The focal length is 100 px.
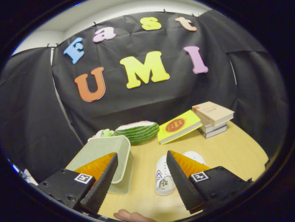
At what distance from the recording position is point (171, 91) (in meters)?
0.775

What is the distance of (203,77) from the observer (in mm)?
718

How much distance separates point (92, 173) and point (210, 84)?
3.223 feet

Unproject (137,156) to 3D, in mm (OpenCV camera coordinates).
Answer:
(-51, 281, 485)

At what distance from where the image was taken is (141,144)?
58.9 cm

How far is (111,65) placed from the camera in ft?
2.405

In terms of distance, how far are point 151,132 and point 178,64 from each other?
0.644 meters

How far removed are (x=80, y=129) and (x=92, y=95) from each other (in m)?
0.488

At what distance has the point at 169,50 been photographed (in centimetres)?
67.8

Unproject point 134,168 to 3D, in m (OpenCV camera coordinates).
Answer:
(-0.060, 0.315, 0.395)

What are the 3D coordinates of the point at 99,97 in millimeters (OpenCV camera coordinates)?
(-436, -138, 815)

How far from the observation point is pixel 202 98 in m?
0.776

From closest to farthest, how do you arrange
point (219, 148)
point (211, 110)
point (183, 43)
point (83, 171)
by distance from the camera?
1. point (83, 171)
2. point (219, 148)
3. point (211, 110)
4. point (183, 43)

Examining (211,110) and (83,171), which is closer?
(83,171)

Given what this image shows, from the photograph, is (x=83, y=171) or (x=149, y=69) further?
(x=149, y=69)

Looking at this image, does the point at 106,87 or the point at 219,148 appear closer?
the point at 219,148

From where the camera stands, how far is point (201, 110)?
58.9 centimetres

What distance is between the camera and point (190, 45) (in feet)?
2.065

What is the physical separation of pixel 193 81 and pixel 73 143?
4.572ft

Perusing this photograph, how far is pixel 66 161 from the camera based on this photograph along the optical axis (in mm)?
624

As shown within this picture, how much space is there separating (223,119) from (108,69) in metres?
0.938

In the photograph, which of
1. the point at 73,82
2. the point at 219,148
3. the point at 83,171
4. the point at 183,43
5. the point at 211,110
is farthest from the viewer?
the point at 73,82

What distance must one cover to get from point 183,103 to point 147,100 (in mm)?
305
